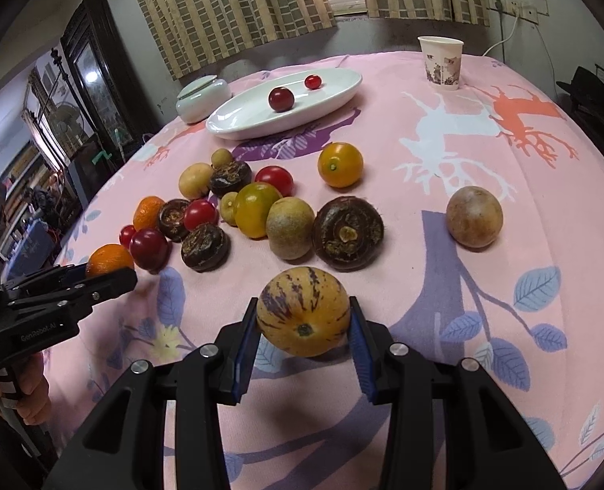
The distance between the lens and the point at (251, 78) is 57.8 centimetres.
Out of the yellow purple-striped melon seen at (303, 311) and the lone tan fruit seen at (473, 216), closest to the camera is the yellow purple-striped melon.
The point at (361, 396) has a depth from the camera of 10.4 centimetres.
Seen from the camera, the point at (112, 237) lies further off than the point at (279, 398) by about 16.7 centimetres.
